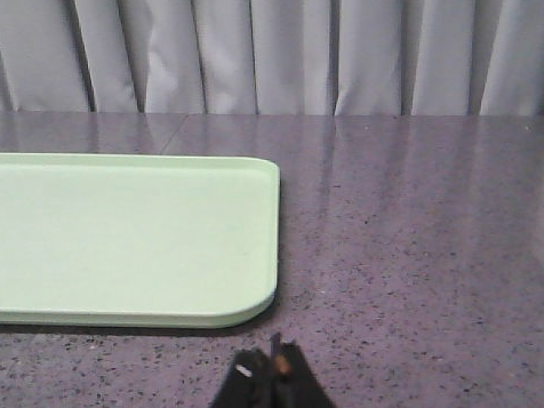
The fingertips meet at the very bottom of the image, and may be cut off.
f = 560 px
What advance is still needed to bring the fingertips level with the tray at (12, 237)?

0.257 metres

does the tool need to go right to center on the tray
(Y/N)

N

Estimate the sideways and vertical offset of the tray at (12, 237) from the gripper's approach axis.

left 0.170 metres / down 0.062 metres

